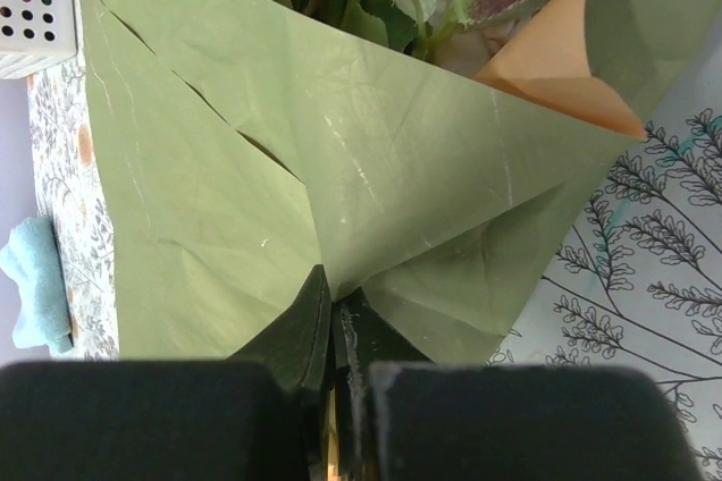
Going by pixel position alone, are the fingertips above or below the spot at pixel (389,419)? Above.
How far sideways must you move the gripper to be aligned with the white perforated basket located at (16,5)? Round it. Left by 27 cm.
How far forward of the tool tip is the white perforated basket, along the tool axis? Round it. 31 cm.
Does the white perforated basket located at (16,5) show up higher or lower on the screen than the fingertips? Higher.
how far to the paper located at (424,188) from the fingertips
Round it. 5 cm.
